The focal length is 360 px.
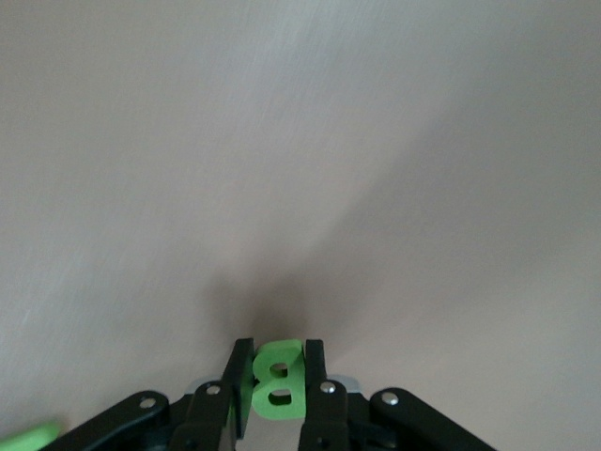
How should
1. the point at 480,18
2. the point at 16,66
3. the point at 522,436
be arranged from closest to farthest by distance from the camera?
the point at 16,66 → the point at 480,18 → the point at 522,436

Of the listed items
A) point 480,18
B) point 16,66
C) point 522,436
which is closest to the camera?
point 16,66

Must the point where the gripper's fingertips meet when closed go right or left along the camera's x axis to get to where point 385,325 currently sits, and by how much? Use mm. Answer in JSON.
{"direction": "right", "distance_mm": 51}

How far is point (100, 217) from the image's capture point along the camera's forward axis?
0.154 m

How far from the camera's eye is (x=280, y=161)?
0.161 meters

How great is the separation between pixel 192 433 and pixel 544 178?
186mm

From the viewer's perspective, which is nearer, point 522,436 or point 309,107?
point 309,107

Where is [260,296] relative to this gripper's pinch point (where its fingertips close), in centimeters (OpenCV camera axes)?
(-0.8, -2.8, 0.2)

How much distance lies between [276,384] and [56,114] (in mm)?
142

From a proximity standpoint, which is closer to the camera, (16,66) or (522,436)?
(16,66)

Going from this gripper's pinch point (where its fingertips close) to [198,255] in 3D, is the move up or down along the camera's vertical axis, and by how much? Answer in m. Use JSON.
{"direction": "up", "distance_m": 0.047}

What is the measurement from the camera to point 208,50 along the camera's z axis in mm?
152

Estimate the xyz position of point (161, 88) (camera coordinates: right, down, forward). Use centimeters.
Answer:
(-5.9, -5.8, 15.1)

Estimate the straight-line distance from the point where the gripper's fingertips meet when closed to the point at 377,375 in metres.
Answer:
0.052

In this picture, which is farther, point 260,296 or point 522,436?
point 522,436

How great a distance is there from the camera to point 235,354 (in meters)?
0.144

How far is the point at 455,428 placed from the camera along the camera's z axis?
0.311ft

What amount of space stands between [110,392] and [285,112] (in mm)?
148

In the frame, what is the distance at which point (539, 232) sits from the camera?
180 millimetres

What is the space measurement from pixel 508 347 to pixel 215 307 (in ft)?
0.488

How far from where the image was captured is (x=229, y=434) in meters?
0.107

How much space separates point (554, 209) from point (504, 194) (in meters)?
0.029

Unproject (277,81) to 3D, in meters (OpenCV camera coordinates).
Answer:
(-0.011, -0.063, 0.157)

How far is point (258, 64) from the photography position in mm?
155

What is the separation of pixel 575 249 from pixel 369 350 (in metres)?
0.117

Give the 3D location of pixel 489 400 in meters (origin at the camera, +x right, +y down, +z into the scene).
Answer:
(0.097, 0.090, 0.187)

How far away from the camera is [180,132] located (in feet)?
0.505
